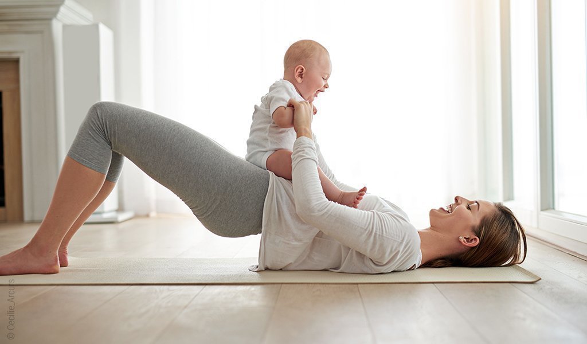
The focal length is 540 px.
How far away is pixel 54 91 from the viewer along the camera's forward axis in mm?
4316

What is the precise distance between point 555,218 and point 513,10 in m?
1.86

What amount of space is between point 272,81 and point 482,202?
3.00m

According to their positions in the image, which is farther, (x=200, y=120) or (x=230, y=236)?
(x=200, y=120)

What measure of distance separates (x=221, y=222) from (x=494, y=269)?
3.23 ft

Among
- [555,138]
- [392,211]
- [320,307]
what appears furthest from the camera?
[555,138]

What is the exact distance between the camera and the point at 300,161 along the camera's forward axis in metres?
1.71

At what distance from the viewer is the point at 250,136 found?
6.50 feet

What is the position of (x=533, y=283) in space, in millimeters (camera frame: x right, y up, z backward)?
(782, -363, -1757)

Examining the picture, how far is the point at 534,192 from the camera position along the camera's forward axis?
3.03m

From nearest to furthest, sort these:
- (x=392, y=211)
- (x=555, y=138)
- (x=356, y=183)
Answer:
(x=392, y=211)
(x=555, y=138)
(x=356, y=183)

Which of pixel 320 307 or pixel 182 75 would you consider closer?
pixel 320 307

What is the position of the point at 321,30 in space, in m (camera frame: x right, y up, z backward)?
(0.24, 1.20, -4.60)

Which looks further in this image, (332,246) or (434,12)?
(434,12)

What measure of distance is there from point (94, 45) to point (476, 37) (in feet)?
10.3

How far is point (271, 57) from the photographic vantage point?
15.2ft

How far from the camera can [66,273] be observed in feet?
6.18

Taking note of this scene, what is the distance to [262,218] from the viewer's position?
1.82m

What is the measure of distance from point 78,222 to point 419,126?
10.8 ft

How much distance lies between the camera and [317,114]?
4559 millimetres

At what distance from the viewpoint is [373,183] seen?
181 inches

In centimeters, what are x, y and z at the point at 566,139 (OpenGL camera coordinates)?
(139, 17, -275)

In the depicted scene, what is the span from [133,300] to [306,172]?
0.63 metres
